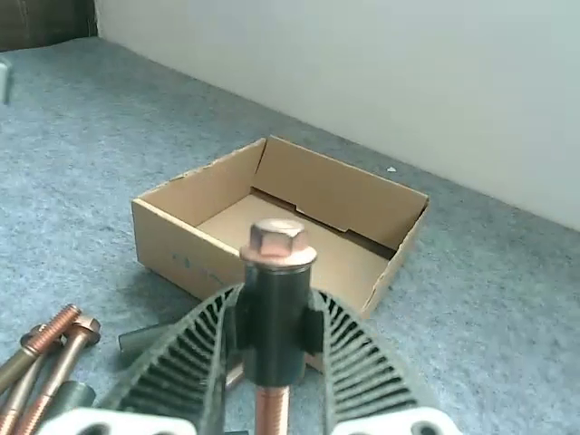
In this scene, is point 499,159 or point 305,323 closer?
point 305,323

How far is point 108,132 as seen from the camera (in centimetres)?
43.6

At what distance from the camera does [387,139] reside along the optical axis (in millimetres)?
480

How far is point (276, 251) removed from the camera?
108 mm

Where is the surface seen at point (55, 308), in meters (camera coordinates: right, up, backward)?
(-0.148, -0.055, -0.249)

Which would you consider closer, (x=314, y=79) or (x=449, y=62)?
(x=449, y=62)

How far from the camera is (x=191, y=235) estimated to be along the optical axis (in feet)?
0.775

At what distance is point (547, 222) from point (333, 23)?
0.310 meters

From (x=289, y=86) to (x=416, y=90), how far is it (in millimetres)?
165

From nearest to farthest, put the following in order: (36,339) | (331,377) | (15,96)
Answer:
(331,377)
(36,339)
(15,96)

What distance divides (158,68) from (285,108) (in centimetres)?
22.3

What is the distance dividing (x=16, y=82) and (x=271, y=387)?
566 mm

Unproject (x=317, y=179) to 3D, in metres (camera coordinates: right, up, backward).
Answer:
(0.015, 0.032, -0.346)

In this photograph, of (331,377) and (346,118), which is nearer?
(331,377)

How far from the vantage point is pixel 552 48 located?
1.173ft

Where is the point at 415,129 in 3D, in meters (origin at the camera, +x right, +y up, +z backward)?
(0.129, 0.099, -0.457)

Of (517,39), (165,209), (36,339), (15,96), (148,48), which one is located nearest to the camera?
(36,339)

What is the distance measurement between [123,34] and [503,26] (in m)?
0.553

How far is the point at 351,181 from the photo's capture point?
0.334 meters

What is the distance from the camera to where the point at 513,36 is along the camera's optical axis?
14.54 inches

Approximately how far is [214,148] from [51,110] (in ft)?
0.631

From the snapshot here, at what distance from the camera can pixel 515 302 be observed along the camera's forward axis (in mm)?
312

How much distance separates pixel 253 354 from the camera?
115 mm
